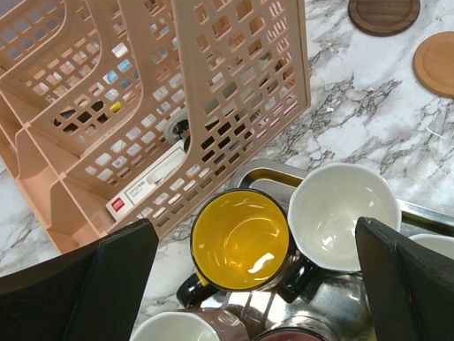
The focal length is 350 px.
the white cup @ [451, 248] offset from the jaw tips along pointing direction: 1.5 in.
the yellow cup @ [242, 245] approach depth from the gripper tips: 4.1 in.
distance, fingertips to the silver tray @ [334, 297]: 9.1 in.
L/R of the yellow cup @ [242, 245] w.r.t. gripper: Left.
